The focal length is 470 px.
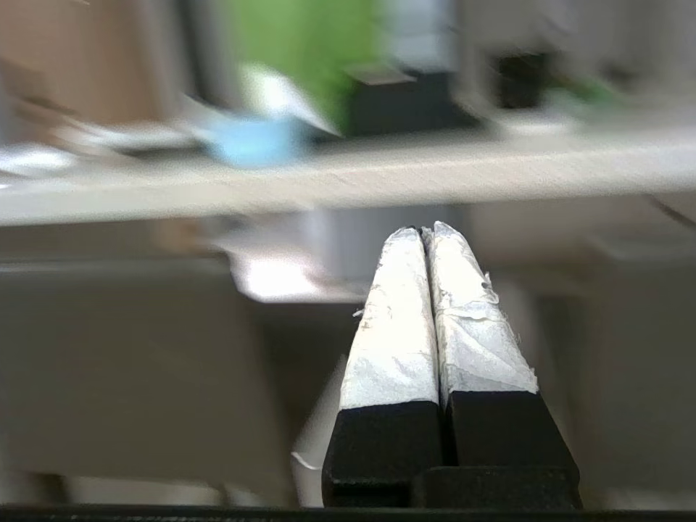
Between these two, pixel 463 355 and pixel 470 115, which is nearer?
pixel 463 355

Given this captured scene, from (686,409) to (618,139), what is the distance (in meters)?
0.24

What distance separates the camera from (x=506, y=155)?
416 millimetres

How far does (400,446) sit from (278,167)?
0.42m

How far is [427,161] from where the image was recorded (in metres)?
0.43

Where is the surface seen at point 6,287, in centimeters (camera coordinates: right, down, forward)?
(-32.9, 2.6, 47.7)

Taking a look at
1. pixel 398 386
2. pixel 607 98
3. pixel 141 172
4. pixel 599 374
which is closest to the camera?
pixel 398 386

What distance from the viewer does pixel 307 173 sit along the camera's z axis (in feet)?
1.51

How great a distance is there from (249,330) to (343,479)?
0.38 meters

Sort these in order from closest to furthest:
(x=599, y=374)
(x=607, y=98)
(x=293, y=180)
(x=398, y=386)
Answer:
(x=398, y=386) < (x=599, y=374) < (x=293, y=180) < (x=607, y=98)

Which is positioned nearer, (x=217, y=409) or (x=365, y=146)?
(x=217, y=409)

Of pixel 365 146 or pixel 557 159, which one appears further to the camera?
pixel 365 146

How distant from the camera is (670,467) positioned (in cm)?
39.3

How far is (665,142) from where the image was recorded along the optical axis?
38.5 cm

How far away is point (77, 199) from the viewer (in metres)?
0.53

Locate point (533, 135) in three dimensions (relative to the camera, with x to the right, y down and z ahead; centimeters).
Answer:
(21.0, -14.1, 51.4)

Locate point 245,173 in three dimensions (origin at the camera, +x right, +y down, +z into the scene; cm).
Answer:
(-10.0, -8.6, 47.4)

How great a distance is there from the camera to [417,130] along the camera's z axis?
60.7cm

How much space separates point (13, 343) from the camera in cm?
50.1

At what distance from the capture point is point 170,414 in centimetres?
48.7

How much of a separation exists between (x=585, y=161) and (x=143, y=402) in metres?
0.48

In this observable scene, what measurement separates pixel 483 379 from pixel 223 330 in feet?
1.24

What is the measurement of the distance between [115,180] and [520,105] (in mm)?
489
